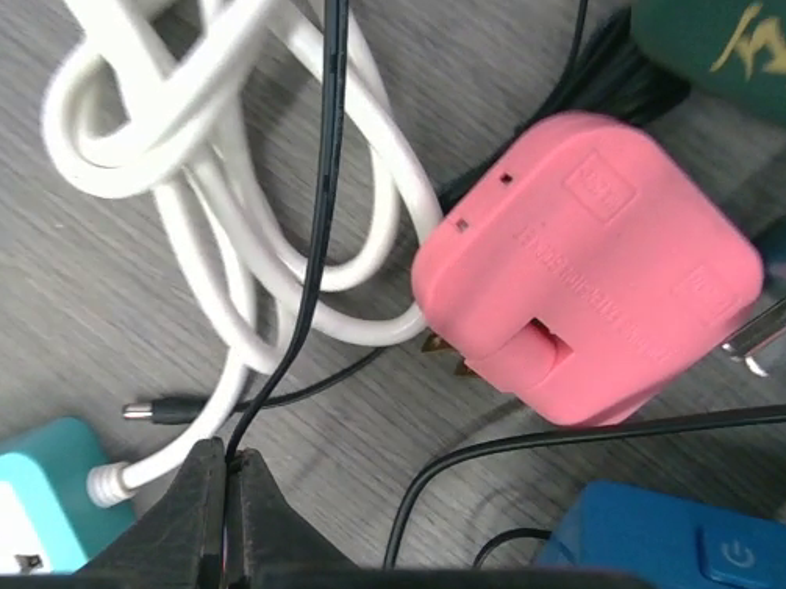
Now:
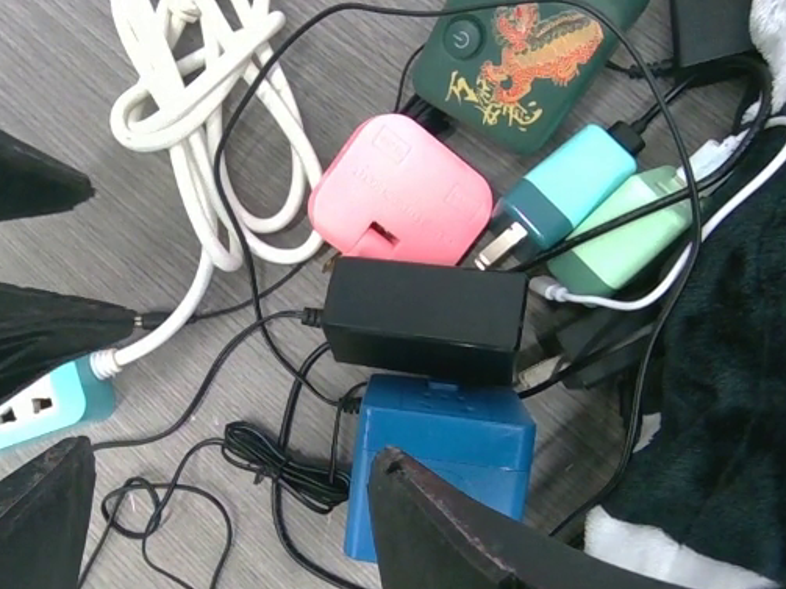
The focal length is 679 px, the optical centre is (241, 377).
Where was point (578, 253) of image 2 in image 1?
out of view
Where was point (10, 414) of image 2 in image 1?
out of view
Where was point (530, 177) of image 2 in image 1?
out of view
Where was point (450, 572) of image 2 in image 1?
on the gripper
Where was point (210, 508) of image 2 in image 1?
out of view
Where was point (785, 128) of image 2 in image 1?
out of view
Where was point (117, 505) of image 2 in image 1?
out of view
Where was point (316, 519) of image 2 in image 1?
out of view
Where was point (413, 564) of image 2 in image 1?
on the gripper
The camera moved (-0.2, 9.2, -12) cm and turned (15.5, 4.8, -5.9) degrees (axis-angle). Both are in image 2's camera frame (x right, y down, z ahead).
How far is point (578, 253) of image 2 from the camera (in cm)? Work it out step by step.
Same point in image 1: out of view, so can't triangulate
Depth ≈ 24.4 cm
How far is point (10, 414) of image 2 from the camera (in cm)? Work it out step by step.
Same point in image 1: out of view, so can't triangulate
Depth ≈ 31.2 cm
